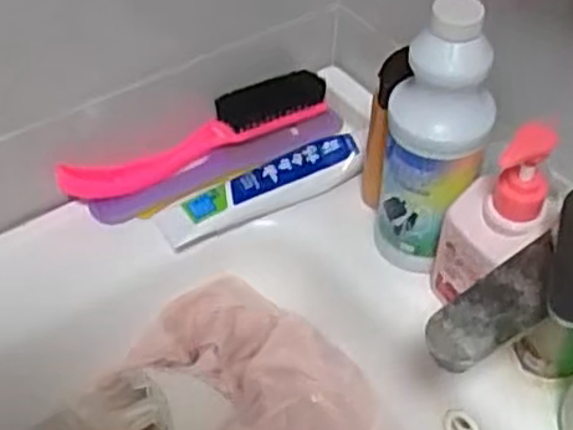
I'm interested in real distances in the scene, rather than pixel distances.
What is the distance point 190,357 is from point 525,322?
0.264 metres

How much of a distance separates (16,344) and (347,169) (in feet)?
0.877

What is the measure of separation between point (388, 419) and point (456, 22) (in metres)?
0.270

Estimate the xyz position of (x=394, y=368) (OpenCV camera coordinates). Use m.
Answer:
(0.075, 0.107, 0.584)

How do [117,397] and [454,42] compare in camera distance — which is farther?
[117,397]

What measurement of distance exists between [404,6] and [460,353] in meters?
0.308

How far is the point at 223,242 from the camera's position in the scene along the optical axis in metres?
0.623

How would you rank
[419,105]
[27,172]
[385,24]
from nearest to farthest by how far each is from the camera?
[419,105], [27,172], [385,24]

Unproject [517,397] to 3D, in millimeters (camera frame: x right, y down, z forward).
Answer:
(150, 118, 542)

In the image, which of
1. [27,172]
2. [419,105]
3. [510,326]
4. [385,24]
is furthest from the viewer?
[385,24]

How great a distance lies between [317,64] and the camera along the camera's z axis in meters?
0.691

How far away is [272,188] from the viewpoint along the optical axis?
62.7cm

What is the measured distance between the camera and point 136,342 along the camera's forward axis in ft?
1.973

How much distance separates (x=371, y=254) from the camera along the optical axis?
2.071 ft

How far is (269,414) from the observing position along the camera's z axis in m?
0.582

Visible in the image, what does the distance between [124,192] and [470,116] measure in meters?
0.268

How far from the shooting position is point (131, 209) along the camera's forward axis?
24.84 inches

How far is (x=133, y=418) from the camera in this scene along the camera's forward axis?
583 mm

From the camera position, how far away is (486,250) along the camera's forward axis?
0.514m

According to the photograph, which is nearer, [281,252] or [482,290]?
[482,290]

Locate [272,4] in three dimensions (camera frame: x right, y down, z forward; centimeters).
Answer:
(-1.0, -15.7, 63.5)

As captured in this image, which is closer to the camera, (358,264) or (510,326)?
(510,326)

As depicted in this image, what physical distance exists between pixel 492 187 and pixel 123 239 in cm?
26.8
